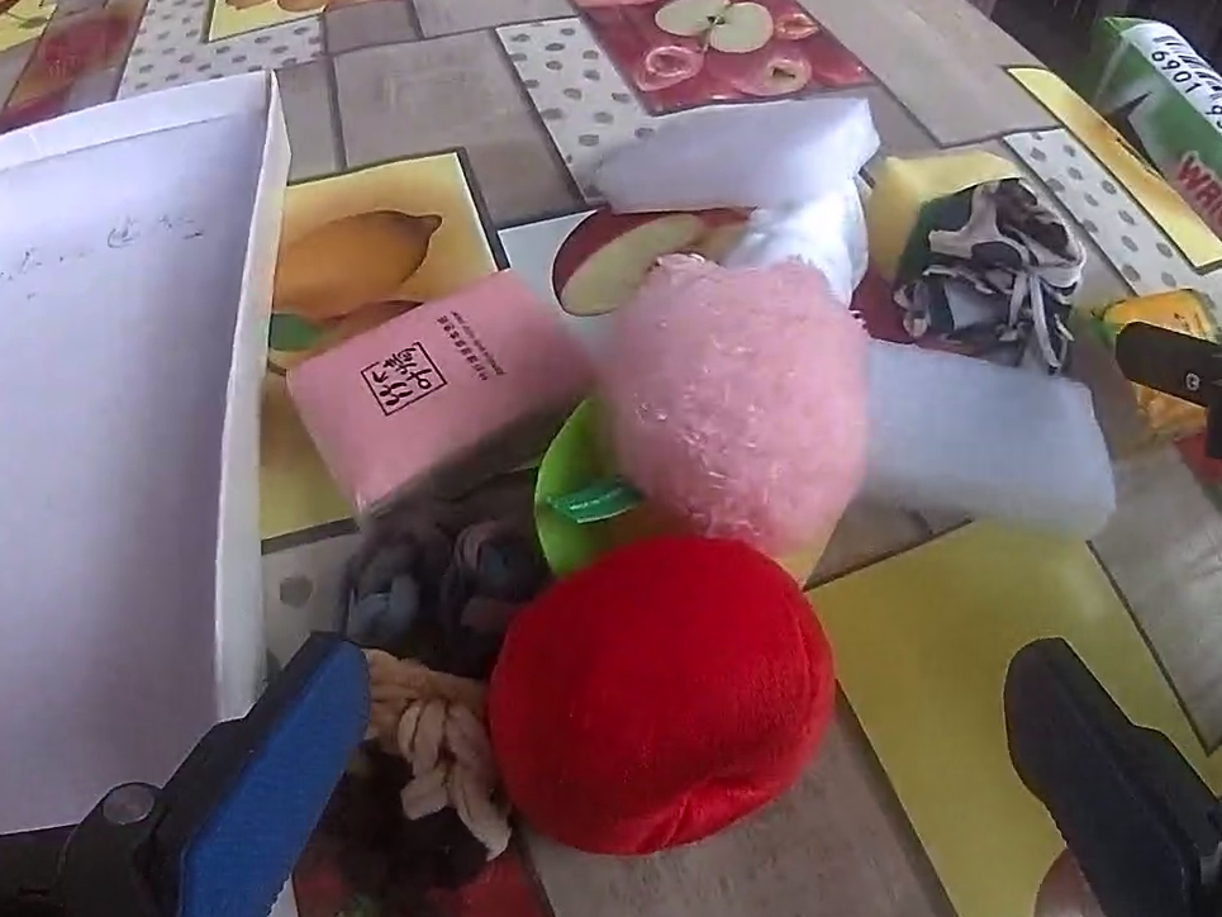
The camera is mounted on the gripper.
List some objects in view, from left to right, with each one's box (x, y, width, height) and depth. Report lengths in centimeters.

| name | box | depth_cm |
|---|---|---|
| pink tissue pack | [286, 271, 305, 241] | 18.4 |
| beige braided hair tie | [362, 648, 148, 209] | 13.6 |
| red plush ball | [486, 536, 349, 318] | 11.8 |
| white foam block | [591, 96, 289, 116] | 23.6 |
| pink fuzzy ball | [600, 256, 266, 297] | 14.7 |
| white foam block | [864, 341, 252, 199] | 21.3 |

